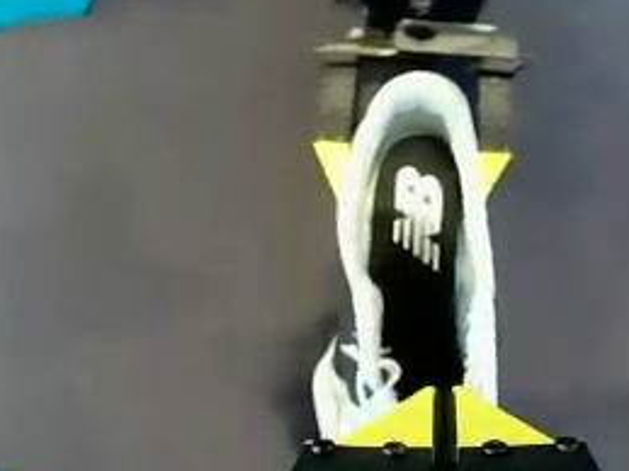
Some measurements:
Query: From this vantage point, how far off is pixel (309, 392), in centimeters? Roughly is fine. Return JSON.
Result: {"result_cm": 33}
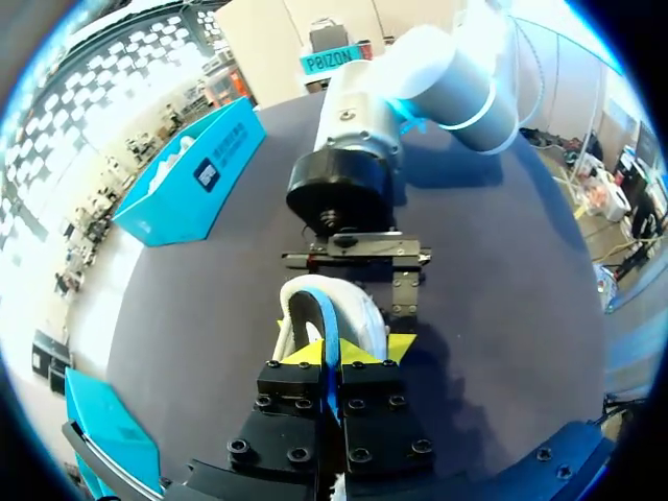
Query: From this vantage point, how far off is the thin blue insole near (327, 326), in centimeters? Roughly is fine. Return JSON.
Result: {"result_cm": 10}
